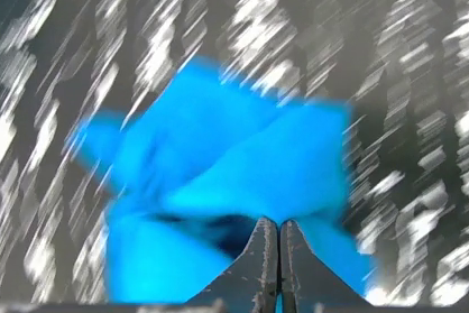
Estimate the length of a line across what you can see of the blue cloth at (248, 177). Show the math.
Physical span ≈ 23.6 cm
Endpoints: (108, 184), (347, 173)
Apparent span = √((347 - 108)² + (184 - 173)²) = 239 px
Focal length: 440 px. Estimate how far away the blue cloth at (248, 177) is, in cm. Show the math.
Distance from the camera = focal length · physical span / apparent span = 440 · 23.6 / 239 = 43.4 cm
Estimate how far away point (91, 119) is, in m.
0.46
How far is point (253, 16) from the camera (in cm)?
45.9
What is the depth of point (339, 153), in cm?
40.2
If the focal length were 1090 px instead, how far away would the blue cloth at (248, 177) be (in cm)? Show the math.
Distance from the camera = focal length · physical span / apparent span = 1090 · 23.6 / 239 = 107.6 cm
